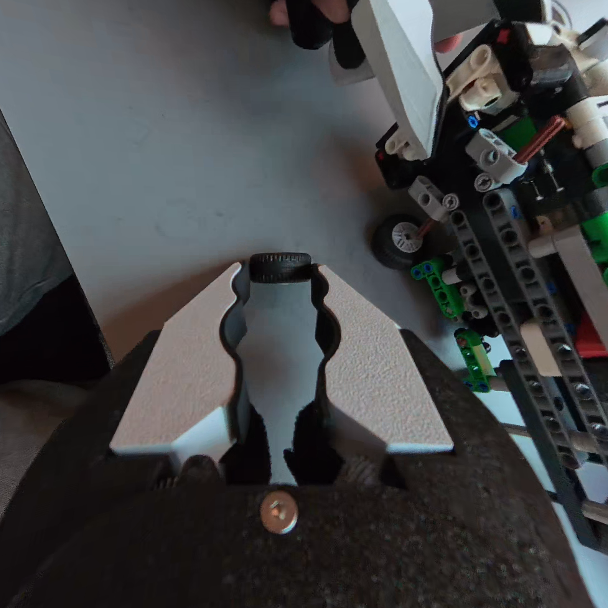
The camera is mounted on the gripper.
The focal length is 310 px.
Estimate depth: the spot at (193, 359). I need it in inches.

3.2 in

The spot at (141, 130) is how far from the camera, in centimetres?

16.9 cm

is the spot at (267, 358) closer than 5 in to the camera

no

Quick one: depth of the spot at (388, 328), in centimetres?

9.7 cm

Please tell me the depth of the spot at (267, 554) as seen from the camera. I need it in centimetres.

4.5 cm

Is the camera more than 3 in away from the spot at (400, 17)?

yes

